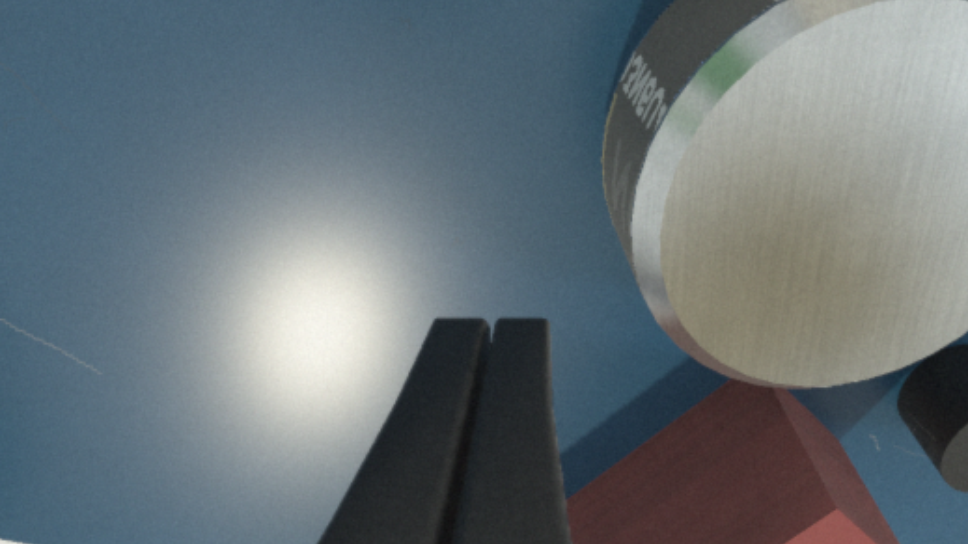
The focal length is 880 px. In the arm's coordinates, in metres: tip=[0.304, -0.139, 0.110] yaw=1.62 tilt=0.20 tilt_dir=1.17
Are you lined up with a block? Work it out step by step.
Block: pixel (737, 516)
Spot straight below the gripper: (455, 93)
Offset right in the image ≈ 0.053 m
Offset up in the image ≈ -0.087 m
Image right, in the arm's axes = (cos(yaw), sin(yaw)) = (cos(1.62), sin(1.62)) = (-0.049, 0.999)
Image up, in the arm's axes = (-sin(yaw), cos(yaw)) = (-0.999, -0.049)
Move = offset right · image right + offset up · image up = 0.053 · (-0.049, 0.999) + (-0.087) · (-0.999, -0.049) = (0.084, 0.057) m
New position = tip + move = (0.304, -0.139) + (0.084, 0.057) = (0.388, -0.082) m
Distance to move = √(0.084² + 0.057²) = 0.102 m
Lined up (within 0.02 m)? 0.102 ≥ 0.02, so no
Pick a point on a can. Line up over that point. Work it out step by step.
Can: pixel (840, 157)
Spot straight below the gripper: (455, 93)
Offset right in the image ≈ 0.062 m
Offset up in the image ≈ -0.002 m
Image right, in the arm's axes = (cos(yaw), sin(yaw)) = (cos(1.62), sin(1.62)) = (-0.049, 0.999)
Image up, in the arm's axes = (-sin(yaw), cos(yaw)) = (-0.999, -0.049)
Move = offset right · image right + offset up · image up = 0.062 · (-0.049, 0.999) + (-0.002) · (-0.999, -0.049) = (-0.001, 0.062) m
New position = tip + move = (0.304, -0.139) + (-0.001, 0.062) = (0.303, -0.077) m
Distance to move = √((-0.001)² + 0.062²) = 0.062 m
Lined up before moving (within 0.02 m)? 0.062 ≥ 0.02, so no
